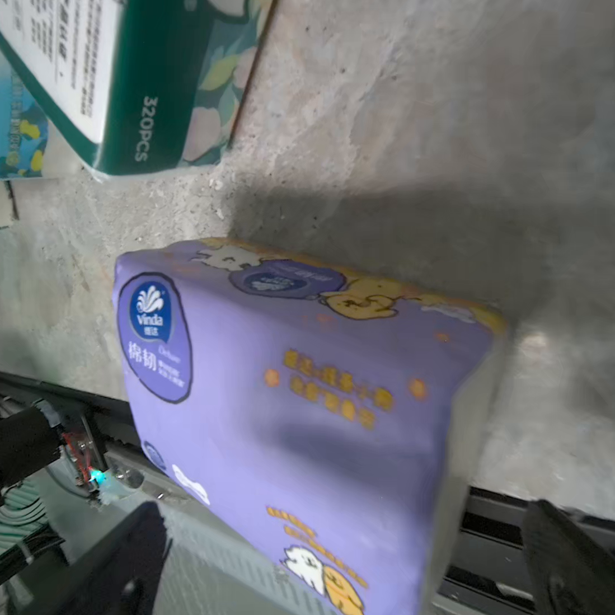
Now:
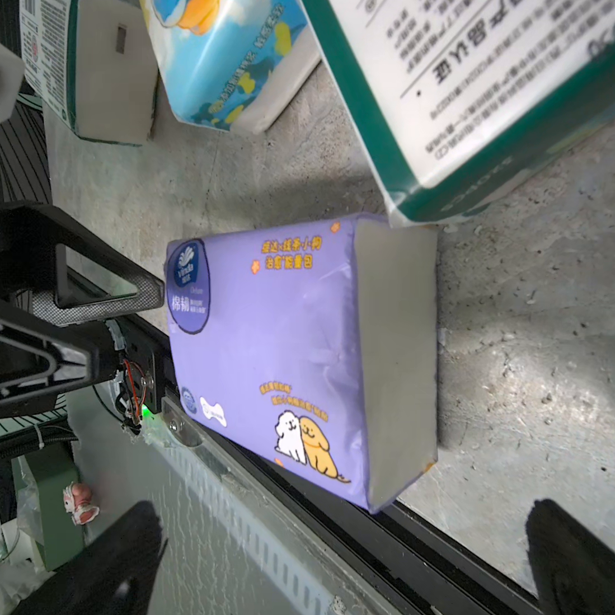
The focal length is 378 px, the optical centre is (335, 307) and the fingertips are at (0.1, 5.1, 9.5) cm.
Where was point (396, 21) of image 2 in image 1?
[32, 28]
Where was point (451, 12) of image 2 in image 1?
[48, 7]
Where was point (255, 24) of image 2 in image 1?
[3, 77]
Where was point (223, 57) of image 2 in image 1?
out of view
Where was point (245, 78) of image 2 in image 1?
[25, 125]
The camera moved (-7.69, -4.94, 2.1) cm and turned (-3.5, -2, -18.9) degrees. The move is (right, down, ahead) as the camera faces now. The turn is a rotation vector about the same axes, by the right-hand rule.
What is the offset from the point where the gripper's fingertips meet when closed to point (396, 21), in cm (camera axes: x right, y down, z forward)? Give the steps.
Same point in image 1: (32, 28)
Lens distortion: small
With the camera's turn undone = (32, 28) rotated by (3.5, 2, 18.9) degrees = (149, -88)
Disparity in x = 149 - 396 = -247 px
Pixels from centre = 149 - 335 = -186 px
Depth = (focal length × move right - pixels from centre × move ahead) / disparity = (378 × (-7.69) - (-186) × 2.1) / (-247) = (-2906.82 - (-390.6)) / (-247) = -2516.22 / (-247) = 10.2 cm
Right of the camera ≈ 1.6 cm
Down from the camera ≈ -7.2 cm
Offset = (right, down, depth) - fingertips = (1.6, -7.2, 10.2) - (0.1, 5.1, 9.5) = (1.5, -12.3, 0.7) cm
Would the fingertips close on that exact spot? no
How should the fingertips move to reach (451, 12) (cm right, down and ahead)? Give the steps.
Same point in image 1: (48, 7)
Lens distortion: small
With the camera's turn undone = (48, 7) rotated by (3.5, 2, 18.9) degrees = (171, -105)
Disparity in x = 171 - 451 = -280 px
Pixels from centre = 171 - 335 = -164 px
Depth = (focal length × move right - pixels from centre × move ahead) / disparity = (378 × (-7.69) - (-164) × 2.1) / (-280) = (-2906.82 - (-344.4)) / (-280) = -2562.42 / (-280) = 9.2 cm
Right of the camera ≈ 2.8 cm
Down from the camera ≈ -6.7 cm
Offset = (right, down, depth) - fingertips = (2.8, -6.7, 9.2) - (0.1, 5.1, 9.5) = (2.7, -11.8, -0.3) cm
Would the fingertips close on that exact spot? no
